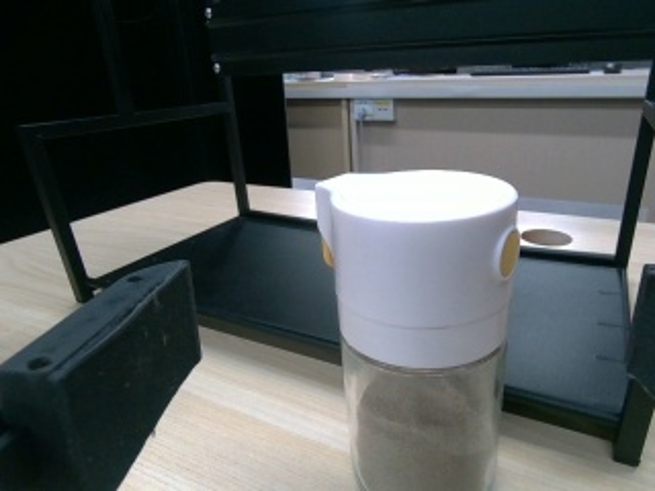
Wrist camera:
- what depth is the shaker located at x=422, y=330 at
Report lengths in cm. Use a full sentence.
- Relative to the camera, the shaker located at x=422, y=330 sits at a depth of 13.3 cm.
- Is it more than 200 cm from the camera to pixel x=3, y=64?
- No.
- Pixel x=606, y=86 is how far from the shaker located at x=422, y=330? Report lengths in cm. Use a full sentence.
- Taking depth into account, the shaker located at x=422, y=330 and pixel x=606, y=86 are 163.7 cm apart.
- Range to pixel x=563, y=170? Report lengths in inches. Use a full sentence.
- From the viewpoint of this photo, pixel x=563, y=170 is 61.4 in away.
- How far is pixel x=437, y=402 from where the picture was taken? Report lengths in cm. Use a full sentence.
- Seen from the camera, pixel x=437, y=402 lies at a depth of 14.5 cm.
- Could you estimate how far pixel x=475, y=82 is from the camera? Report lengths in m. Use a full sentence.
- The distance from the camera to pixel x=475, y=82 is 1.606 m.
